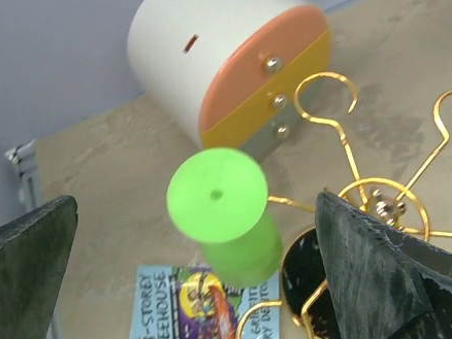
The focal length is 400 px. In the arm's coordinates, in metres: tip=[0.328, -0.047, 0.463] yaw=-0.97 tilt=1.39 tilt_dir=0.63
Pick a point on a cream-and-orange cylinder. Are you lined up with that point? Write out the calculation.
Cream-and-orange cylinder: pixel (224, 43)
Where the gripper would land if it went straight down: (272, 329)
Error right in the image: about -0.014 m
Error up in the image: about 0.262 m
Image right, in the arm's axes = (cos(yaw), sin(yaw)) = (cos(-0.97), sin(-0.97)) = (0.565, -0.825)
Image up, in the arm's axes = (-sin(yaw), cos(yaw)) = (0.825, 0.565)
Move = error right * image right + error up * image up = -0.014 * (0.565, -0.825) + 0.262 * (0.825, 0.565) = (0.208, 0.160) m
New position = tip + move = (0.328, -0.047) + (0.208, 0.160) = (0.536, 0.113) m
Distance to move = sqrt(0.208^2 + 0.160^2) = 0.262 m
Lined up (within 0.02 m)? 0.262 >= 0.02, so no
